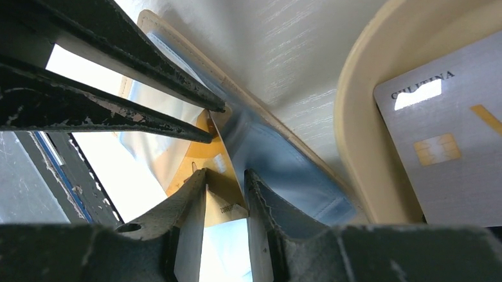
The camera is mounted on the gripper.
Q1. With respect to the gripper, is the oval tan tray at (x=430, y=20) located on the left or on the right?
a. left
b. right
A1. b

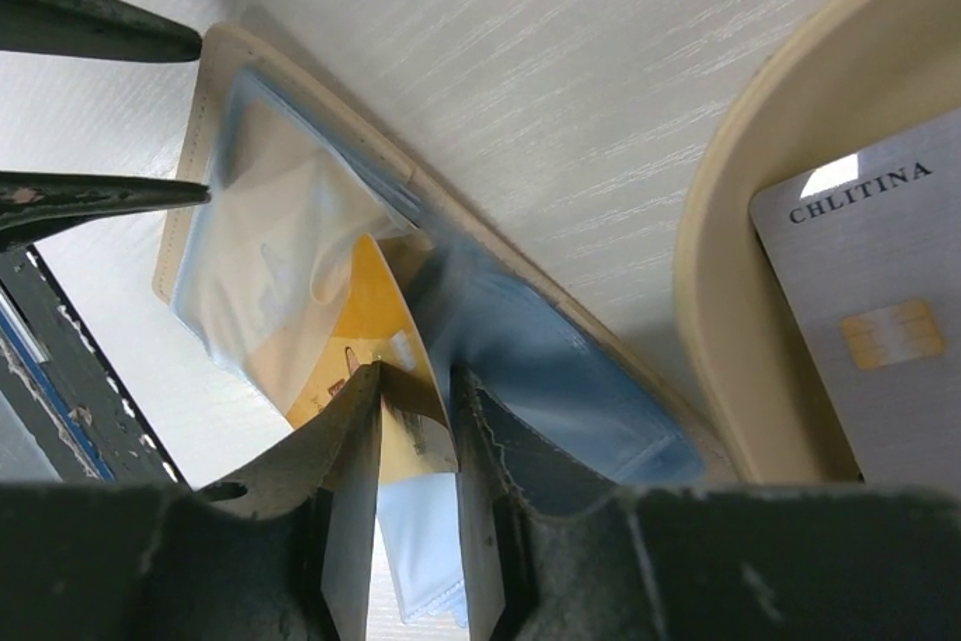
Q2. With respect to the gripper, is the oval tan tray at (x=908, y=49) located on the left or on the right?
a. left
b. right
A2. b

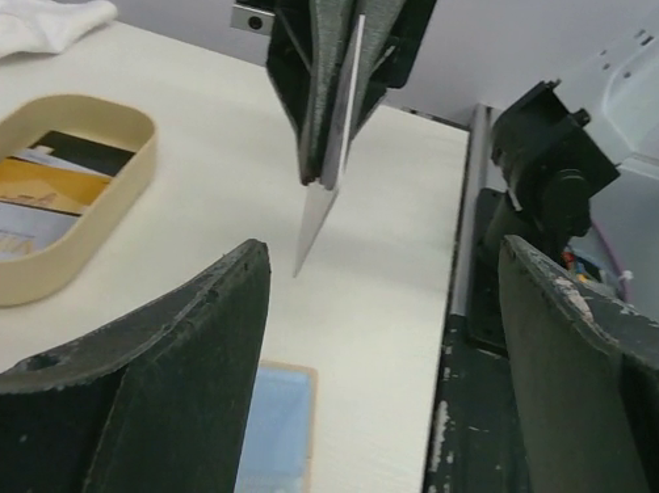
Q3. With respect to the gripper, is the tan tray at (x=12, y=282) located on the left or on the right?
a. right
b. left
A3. b

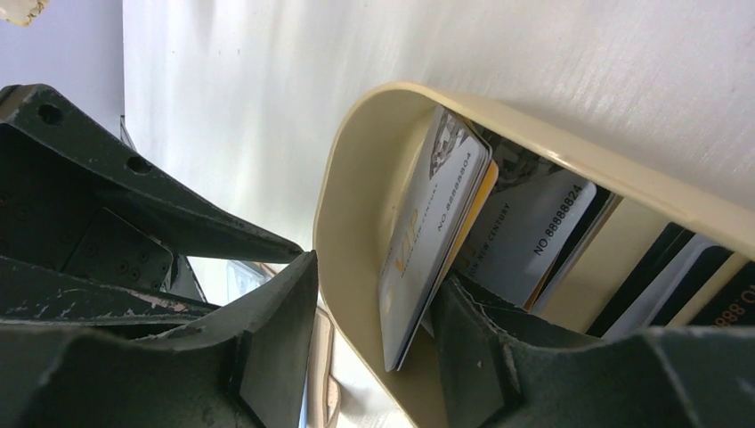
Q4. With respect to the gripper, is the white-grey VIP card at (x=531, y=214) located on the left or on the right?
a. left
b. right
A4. b

